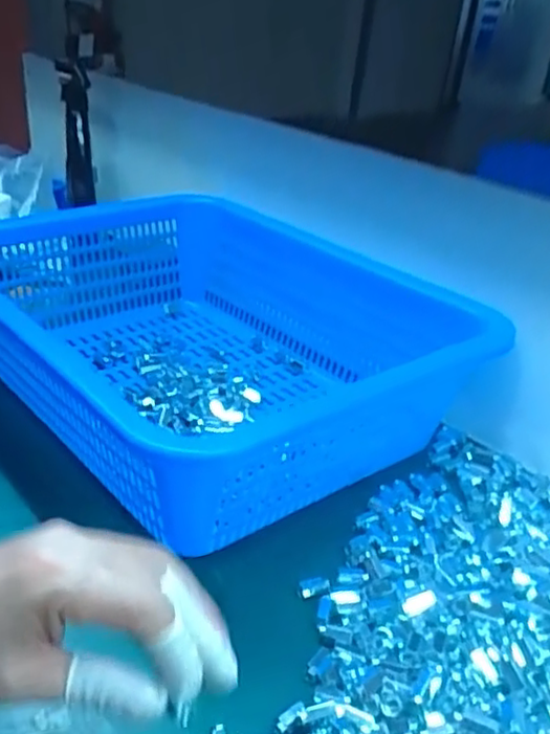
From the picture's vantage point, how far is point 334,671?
15.90 inches

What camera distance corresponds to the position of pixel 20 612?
0.253 m

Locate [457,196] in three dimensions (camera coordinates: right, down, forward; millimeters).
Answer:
(185, -173, 753)

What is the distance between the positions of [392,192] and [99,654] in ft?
2.221

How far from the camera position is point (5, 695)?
262 millimetres

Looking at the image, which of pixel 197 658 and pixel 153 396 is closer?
pixel 197 658

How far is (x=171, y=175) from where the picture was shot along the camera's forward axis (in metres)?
1.016

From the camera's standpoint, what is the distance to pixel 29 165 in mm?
919

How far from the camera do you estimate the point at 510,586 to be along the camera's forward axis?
45.7 centimetres

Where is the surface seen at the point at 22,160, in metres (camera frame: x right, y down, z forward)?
(-0.340, -0.276, 0.931)

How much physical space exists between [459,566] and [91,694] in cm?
29.8

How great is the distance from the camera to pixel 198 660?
0.922 feet

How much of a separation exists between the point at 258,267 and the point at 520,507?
420 mm

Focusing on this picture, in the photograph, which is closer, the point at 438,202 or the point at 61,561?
the point at 61,561

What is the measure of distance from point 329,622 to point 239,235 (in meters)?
0.514

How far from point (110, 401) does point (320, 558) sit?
0.280 metres

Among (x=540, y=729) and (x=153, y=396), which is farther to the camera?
(x=153, y=396)

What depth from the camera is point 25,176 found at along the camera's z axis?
94.5 centimetres

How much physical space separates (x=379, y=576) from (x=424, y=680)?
103mm

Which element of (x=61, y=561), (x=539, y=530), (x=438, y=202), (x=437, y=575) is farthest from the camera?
(x=438, y=202)

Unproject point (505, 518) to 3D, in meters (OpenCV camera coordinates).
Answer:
(0.179, 0.120, 0.551)

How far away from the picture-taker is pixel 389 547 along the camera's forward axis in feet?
1.680

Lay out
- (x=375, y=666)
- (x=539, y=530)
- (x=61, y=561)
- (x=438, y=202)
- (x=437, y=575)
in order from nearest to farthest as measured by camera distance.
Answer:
(x=61, y=561)
(x=375, y=666)
(x=437, y=575)
(x=539, y=530)
(x=438, y=202)
